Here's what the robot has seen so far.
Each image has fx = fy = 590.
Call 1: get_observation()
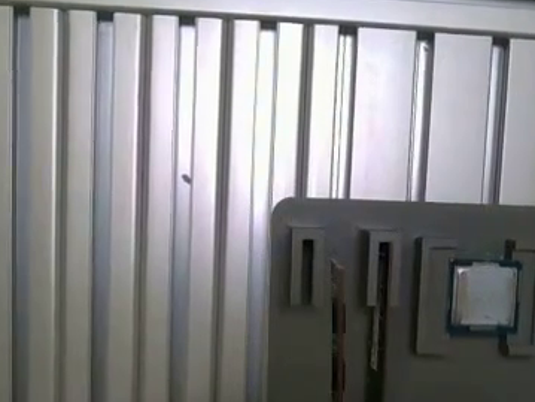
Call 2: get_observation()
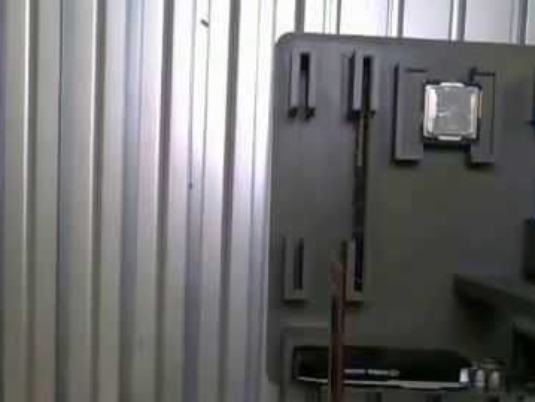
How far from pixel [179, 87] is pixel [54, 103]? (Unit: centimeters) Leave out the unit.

7.6

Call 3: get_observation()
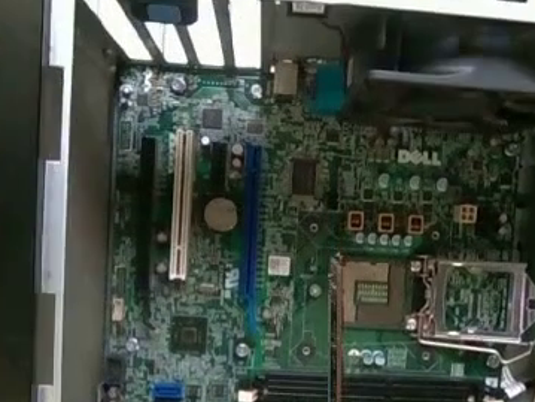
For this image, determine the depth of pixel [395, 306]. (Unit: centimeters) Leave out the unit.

35.3

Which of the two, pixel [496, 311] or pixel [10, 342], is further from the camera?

pixel [496, 311]

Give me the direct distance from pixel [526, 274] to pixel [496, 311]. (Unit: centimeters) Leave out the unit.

3.4

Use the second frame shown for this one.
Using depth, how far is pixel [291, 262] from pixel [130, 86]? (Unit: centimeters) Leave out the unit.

14.4

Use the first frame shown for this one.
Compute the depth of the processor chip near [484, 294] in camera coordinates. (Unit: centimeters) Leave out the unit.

28.0

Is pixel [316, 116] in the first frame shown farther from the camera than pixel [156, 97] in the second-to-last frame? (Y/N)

N

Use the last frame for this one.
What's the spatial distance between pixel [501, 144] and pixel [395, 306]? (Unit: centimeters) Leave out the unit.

11.9

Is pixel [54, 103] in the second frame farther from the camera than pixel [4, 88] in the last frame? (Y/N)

Y

